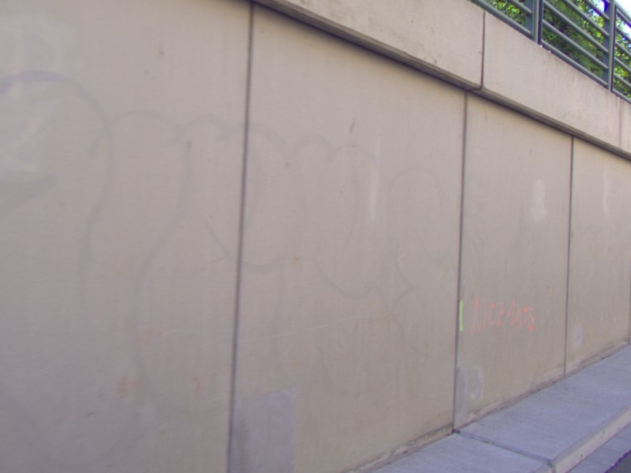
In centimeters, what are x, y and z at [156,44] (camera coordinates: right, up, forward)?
(-61, 71, 232)

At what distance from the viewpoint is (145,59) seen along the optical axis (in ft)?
7.46

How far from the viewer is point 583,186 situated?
19.8 ft

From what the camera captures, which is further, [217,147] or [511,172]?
[511,172]

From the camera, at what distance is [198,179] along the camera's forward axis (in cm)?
252

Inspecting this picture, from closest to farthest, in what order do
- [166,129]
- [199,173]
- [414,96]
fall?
[166,129], [199,173], [414,96]

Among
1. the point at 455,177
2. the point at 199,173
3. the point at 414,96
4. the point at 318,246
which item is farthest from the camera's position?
the point at 455,177

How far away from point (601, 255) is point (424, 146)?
3340mm

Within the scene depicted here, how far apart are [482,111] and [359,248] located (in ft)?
5.29

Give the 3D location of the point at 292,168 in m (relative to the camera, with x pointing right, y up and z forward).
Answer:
(-0.11, 0.31, 2.98)

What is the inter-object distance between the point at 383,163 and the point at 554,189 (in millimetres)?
2491

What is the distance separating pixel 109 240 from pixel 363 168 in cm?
161

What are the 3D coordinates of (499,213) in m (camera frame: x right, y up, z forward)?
(1.24, 0.17, 4.69)

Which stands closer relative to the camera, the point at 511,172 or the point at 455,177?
the point at 455,177

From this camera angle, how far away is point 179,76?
241cm

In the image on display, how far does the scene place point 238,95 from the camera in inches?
105

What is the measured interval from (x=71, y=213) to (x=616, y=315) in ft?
20.4

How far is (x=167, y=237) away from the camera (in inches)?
94.5

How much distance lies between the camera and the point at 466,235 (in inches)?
170

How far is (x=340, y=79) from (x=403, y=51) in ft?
1.76

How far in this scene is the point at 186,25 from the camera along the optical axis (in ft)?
7.98

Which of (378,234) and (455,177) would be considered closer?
(378,234)

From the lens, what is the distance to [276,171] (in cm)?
287
